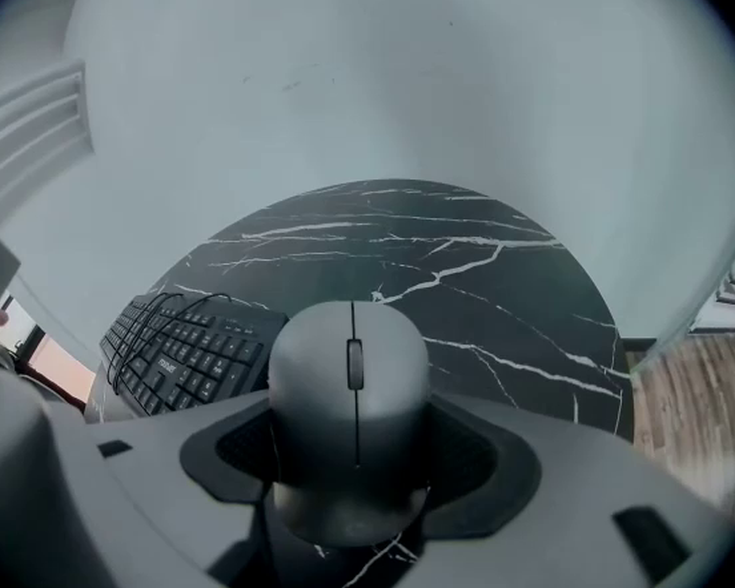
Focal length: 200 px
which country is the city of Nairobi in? Nairobi is in Kenya.
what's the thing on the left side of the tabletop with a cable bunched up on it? a black keyboard
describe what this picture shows A wrist camera view of a gripper with its fingers around a grey object, over a dark marbled surface with other gear on it, next to a pale wall and some wood-look flooring.
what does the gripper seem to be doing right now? gripping or handling a computer mouse
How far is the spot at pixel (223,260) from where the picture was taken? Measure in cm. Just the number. 34
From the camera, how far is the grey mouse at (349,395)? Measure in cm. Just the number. 7
